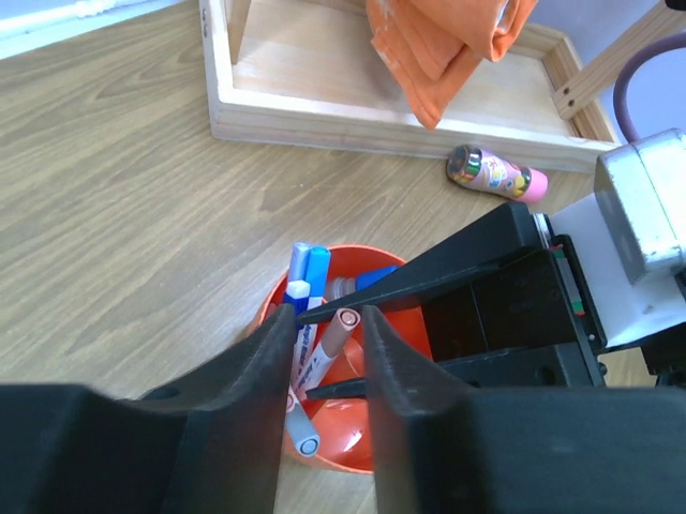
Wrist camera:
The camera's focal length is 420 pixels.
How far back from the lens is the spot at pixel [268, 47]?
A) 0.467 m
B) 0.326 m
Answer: A) 0.467 m
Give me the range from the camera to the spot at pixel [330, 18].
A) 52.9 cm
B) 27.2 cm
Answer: A) 52.9 cm
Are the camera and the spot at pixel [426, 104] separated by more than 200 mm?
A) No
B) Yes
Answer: B) Yes
